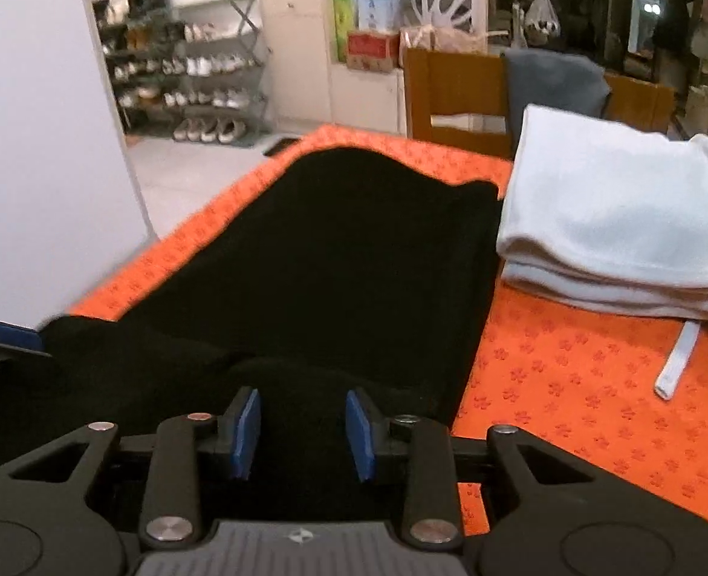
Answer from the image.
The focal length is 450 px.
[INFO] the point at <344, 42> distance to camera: 2.20 meters.
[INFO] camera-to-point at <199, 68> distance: 2.38 meters.
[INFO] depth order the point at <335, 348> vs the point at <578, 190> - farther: The point at <578, 190>.
